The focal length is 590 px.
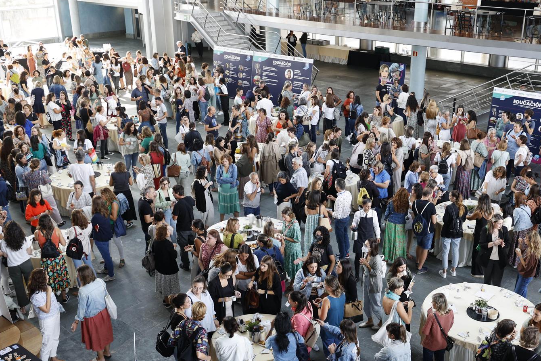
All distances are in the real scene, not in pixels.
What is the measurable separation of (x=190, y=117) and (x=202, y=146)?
3.69 meters

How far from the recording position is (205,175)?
356 inches

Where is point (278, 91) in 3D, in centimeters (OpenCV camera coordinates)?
(24, -244, 1643)

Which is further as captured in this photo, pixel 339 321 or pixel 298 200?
pixel 298 200

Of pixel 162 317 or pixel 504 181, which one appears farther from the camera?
pixel 504 181

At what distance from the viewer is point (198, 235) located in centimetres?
748

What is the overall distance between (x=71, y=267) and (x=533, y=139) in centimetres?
960

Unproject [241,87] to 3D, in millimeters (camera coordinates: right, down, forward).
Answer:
(-812, -2697, 17309)

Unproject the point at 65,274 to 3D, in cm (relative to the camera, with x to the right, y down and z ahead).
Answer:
(-266, 123, 781)

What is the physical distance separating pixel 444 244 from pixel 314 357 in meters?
2.71

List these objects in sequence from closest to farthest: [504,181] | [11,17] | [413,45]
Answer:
[504,181] → [413,45] → [11,17]

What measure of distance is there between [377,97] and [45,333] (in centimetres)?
1014

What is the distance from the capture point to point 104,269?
8.83 meters

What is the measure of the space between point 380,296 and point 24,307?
4.62 meters

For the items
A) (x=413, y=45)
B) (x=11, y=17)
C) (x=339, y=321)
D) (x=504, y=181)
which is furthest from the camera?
(x=11, y=17)

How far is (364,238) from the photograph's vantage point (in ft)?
25.7

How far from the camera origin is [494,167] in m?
9.37

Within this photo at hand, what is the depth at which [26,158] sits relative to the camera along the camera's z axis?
410 inches

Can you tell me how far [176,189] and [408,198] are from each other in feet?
10.3

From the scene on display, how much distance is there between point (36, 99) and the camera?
49.8 ft

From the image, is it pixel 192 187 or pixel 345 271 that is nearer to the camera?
pixel 345 271

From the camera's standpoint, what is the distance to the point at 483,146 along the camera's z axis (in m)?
10.5

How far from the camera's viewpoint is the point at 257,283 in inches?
257
